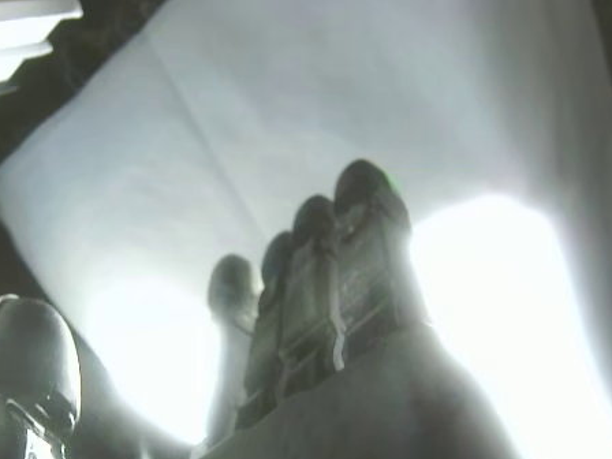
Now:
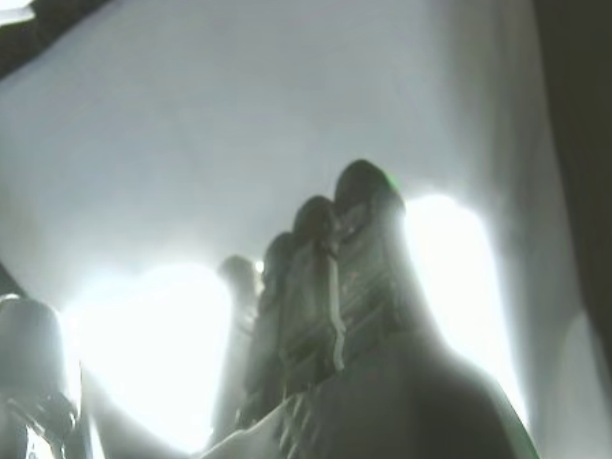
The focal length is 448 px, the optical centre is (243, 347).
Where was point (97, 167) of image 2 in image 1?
[134, 200]
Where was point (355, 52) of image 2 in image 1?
[388, 51]
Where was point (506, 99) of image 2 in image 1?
[566, 84]
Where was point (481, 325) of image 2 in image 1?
[558, 342]
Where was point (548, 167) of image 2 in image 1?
out of view
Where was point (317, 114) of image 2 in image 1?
[351, 122]
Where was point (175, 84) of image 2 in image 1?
[203, 108]
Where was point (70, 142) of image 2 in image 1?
[107, 178]
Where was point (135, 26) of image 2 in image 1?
[162, 56]
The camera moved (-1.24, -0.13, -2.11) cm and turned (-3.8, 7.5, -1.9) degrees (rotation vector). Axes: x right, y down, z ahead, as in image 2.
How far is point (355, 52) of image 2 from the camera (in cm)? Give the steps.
In image 1: (388, 51)
Lens distortion: small
Without the rotation = (388, 51) rotated by (3.8, -7.5, 1.9) degrees = (341, 22)
Disparity in y = 22 - 52 = -30 px
Pixels from centre = 22 - 347 = -325 px
Depth = (focal length · move down - pixels from centre · move ahead) / disparity = (448 · (-0.13) - (-325) · (-2.11)) / (-30) = (-58.24 - 685.75) / (-30) = -743.99 / (-30) = 24.8 cm
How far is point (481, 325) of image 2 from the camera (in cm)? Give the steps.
In image 1: (558, 342)
Lens distortion: small
Without the rotation = (558, 342) rotated by (3.8, -7.5, 1.9) degrees = (478, 322)
Disparity in x = 478 - 481 = -3 px, too small to triangulate
Estimated depth ≈ 32.8 cm
